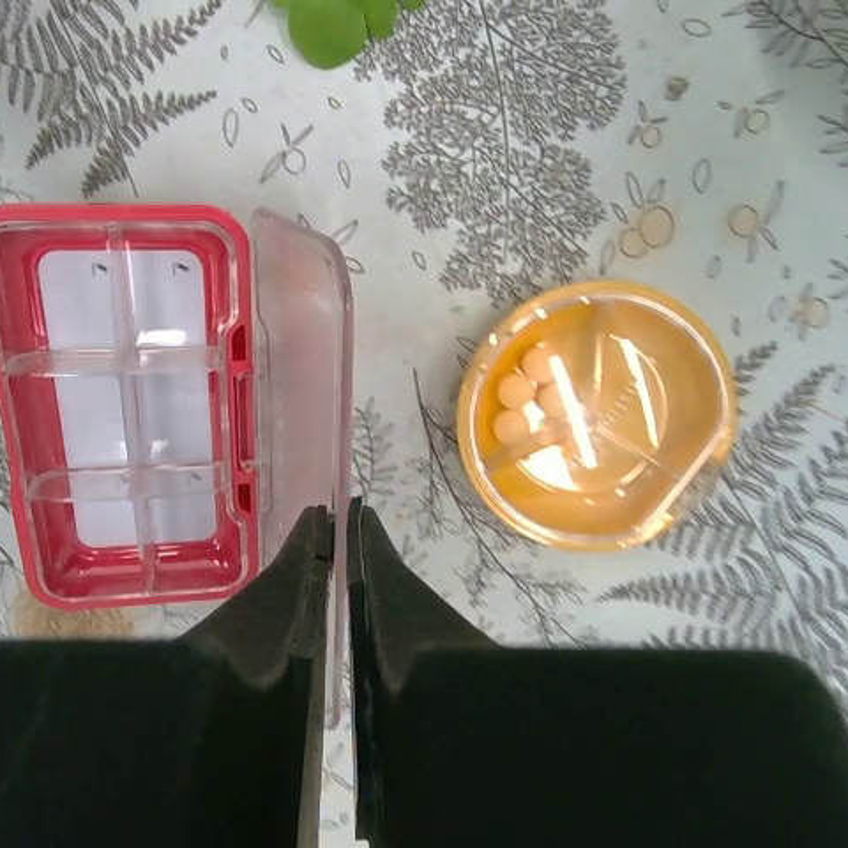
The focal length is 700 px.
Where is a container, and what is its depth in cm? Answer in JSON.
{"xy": [596, 414], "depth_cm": 19.5}
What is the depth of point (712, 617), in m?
0.214
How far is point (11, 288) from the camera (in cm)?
16.9
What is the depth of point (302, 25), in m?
0.188
